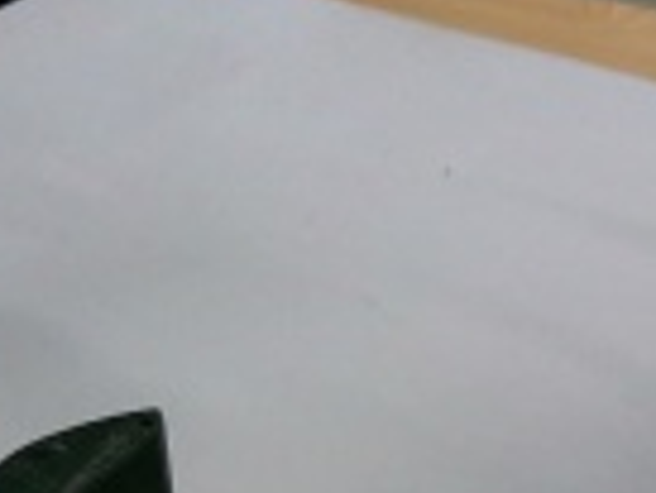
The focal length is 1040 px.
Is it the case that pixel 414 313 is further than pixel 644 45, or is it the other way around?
pixel 644 45

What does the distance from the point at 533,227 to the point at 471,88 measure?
11.5 cm

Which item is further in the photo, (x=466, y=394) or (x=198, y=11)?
(x=198, y=11)

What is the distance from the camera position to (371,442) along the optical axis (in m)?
0.32

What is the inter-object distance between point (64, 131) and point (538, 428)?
0.31m

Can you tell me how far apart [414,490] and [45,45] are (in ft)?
1.33

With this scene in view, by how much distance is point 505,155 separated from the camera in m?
0.43

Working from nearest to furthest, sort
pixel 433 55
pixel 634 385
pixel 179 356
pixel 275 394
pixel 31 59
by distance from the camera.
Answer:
pixel 634 385, pixel 275 394, pixel 179 356, pixel 433 55, pixel 31 59

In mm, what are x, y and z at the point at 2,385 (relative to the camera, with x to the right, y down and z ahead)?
(-110, 50, 390)

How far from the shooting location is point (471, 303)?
14.39 inches

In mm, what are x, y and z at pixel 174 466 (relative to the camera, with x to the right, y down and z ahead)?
(-47, 69, 337)

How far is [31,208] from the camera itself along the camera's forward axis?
1.592 ft

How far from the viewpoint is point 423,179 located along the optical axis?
1.429 feet

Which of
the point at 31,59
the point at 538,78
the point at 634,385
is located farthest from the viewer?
the point at 31,59

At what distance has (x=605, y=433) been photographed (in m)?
0.30

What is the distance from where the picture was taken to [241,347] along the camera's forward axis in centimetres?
37.7

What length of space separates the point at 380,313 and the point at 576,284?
0.07 meters

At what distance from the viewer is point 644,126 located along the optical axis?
42.8 centimetres

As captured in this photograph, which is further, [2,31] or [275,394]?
[2,31]

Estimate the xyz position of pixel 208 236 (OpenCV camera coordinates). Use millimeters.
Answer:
(-45, -3, 437)

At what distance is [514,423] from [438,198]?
5.10 inches

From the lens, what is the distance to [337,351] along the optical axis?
36.1 centimetres

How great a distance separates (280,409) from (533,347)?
0.09 metres
